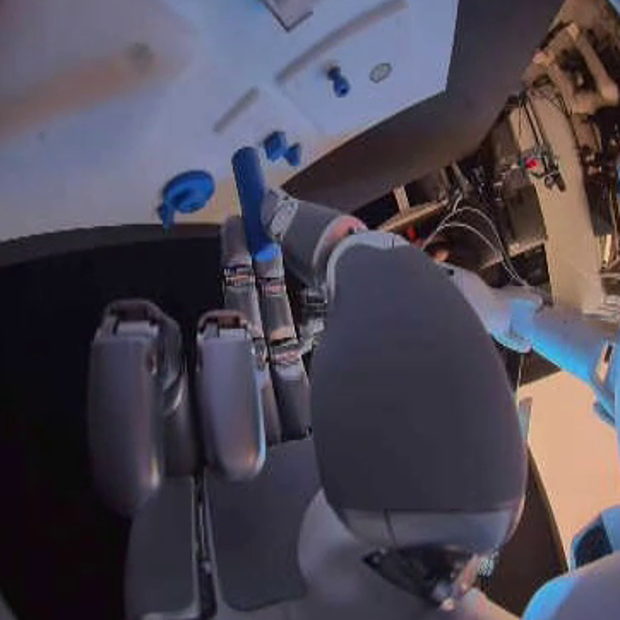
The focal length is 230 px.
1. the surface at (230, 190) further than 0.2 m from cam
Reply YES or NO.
YES
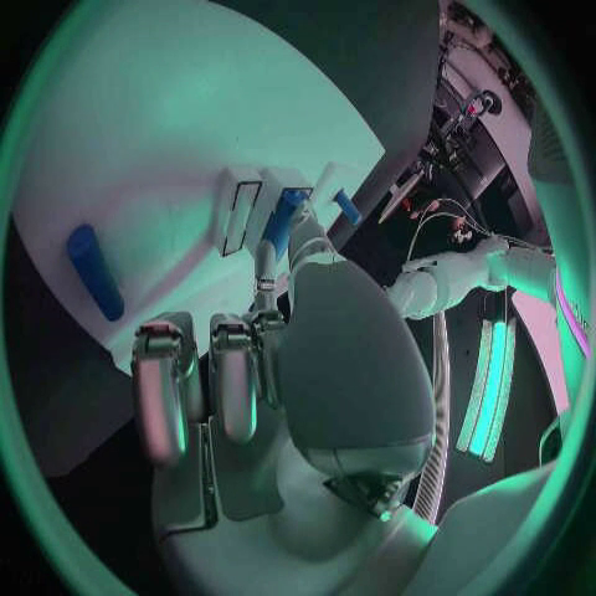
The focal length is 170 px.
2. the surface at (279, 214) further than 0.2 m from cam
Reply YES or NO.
NO
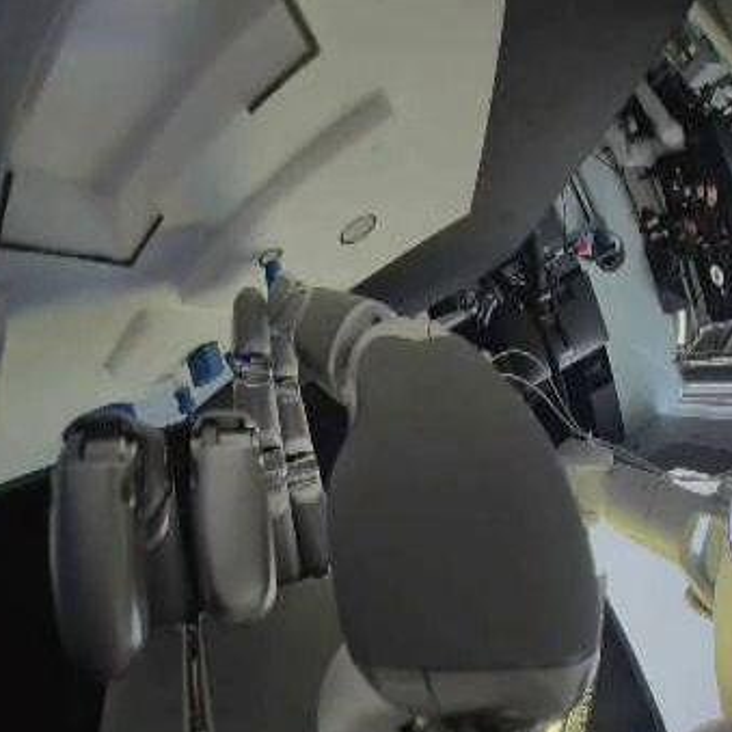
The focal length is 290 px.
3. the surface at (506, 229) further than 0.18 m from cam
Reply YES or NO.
YES
